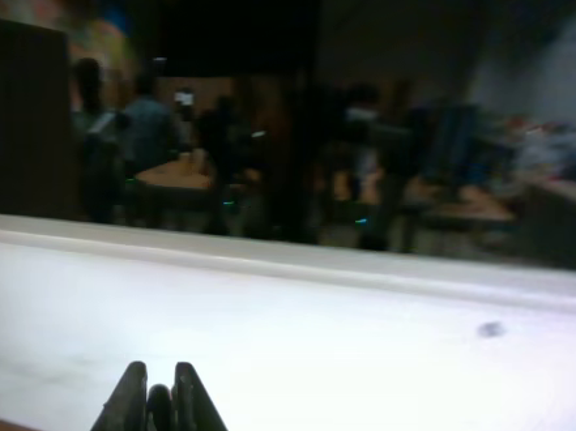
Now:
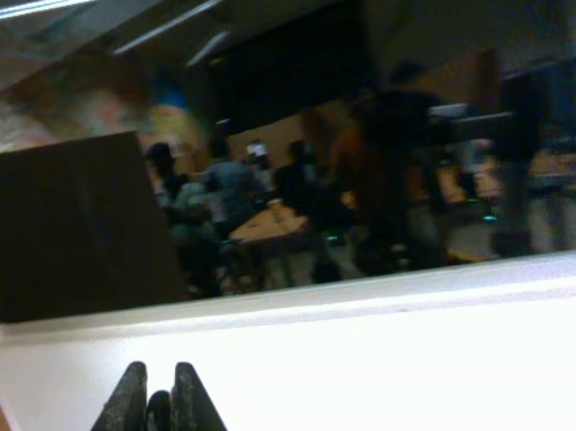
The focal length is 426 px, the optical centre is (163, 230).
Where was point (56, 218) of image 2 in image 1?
out of view
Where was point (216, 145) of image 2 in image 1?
[145, 82]
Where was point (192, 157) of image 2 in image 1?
[119, 86]
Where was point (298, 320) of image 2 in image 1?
[180, 264]
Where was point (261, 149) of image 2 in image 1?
[189, 99]
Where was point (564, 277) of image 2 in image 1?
[407, 277]
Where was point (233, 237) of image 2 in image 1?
[138, 177]
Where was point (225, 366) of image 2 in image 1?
[98, 293]
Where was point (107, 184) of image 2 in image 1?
[22, 82]
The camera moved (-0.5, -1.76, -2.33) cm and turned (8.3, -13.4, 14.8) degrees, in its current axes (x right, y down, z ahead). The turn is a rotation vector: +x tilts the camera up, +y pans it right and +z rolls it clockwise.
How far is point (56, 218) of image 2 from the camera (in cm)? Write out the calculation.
Same point in image 1: out of view, so can't triangulate
Estimated depth ≈ 116.3 cm
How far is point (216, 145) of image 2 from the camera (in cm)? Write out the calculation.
Same point in image 1: (145, 82)
Lens distortion: small
With the camera's turn undone = (145, 82) rotated by (-8.3, 13.4, -14.8) degrees = (215, 143)
Shift in y = 143 - 145 = -2 px, too small to triangulate
Estimated depth ≈ 402.4 cm
